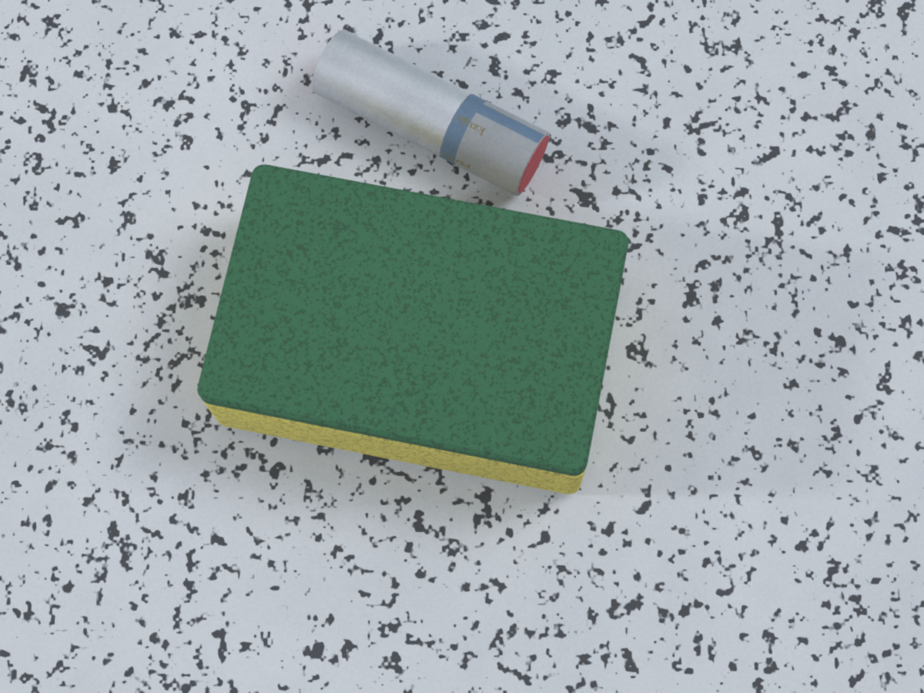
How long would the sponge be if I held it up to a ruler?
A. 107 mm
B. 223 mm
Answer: A
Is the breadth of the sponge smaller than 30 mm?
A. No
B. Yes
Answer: A
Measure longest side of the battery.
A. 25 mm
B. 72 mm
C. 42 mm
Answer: B
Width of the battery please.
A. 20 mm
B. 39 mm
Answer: A
